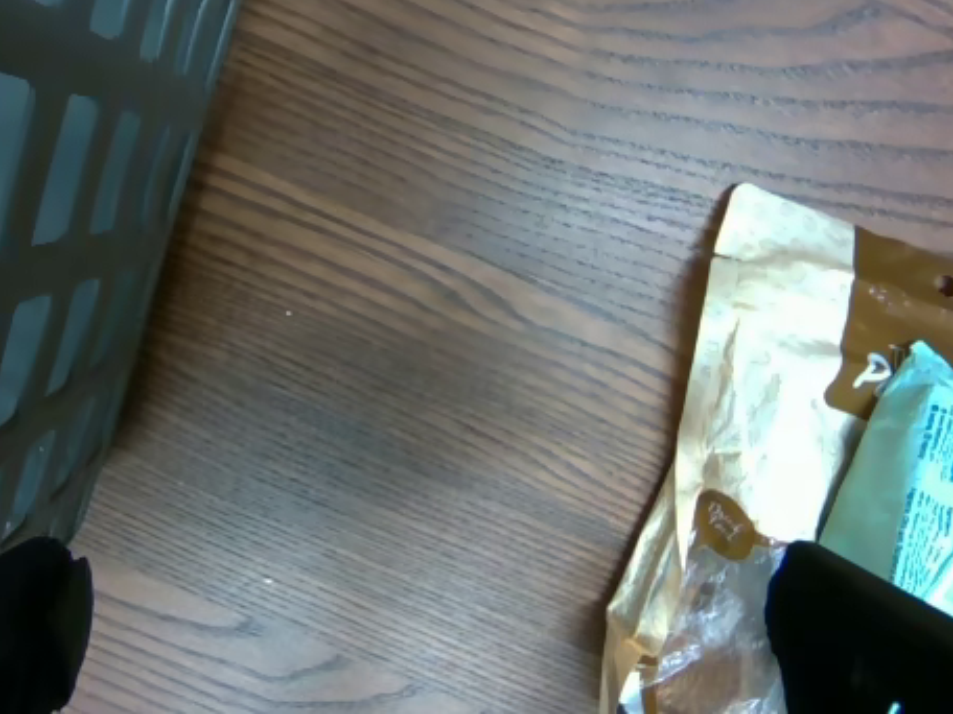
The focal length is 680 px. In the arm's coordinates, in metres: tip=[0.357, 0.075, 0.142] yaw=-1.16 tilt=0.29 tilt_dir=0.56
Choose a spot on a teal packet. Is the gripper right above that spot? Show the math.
Teal packet: pixel (949, 508)
Spot straight below the gripper: (422, 366)
Offset right in the picture ≈ 0.152 m
Offset up in the picture ≈ -0.028 m
Picture right, in the arm's axes = (cos(yaw), sin(yaw)) = (cos(-1.16), sin(-1.16)) = (0.399, -0.917)
Picture up, in the arm's axes = (-sin(yaw), cos(yaw)) = (0.917, 0.399)
Move = offset right × picture right + offset up × picture up = 0.152 × (0.399, -0.917) + (-0.028) × (0.917, 0.399) = (0.035, -0.151) m
Target = tip + move = (0.357, 0.075) + (0.035, -0.151) = (0.392, -0.076) m
Length of the move = √(0.035² + (-0.151)²) = 0.155 m
Lined up (within 0.02 m)? 0.155 ≥ 0.02, so no
